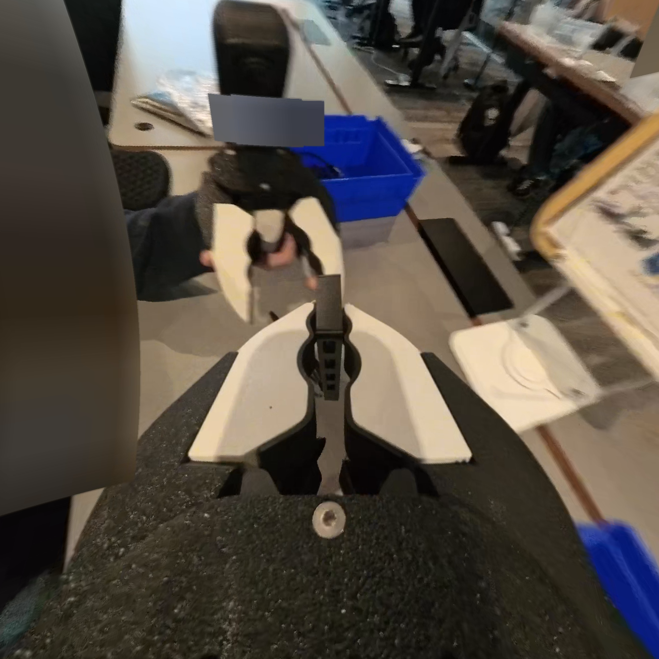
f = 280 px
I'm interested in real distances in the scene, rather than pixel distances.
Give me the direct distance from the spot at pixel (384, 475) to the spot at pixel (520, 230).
234.1 cm
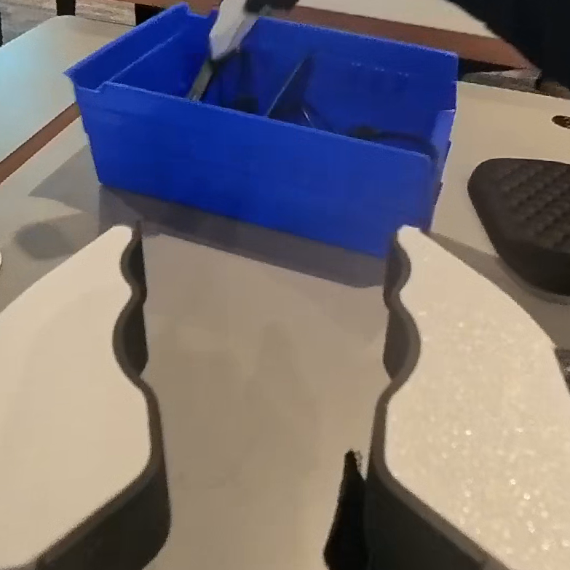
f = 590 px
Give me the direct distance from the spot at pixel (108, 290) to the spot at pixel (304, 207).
36.1 cm
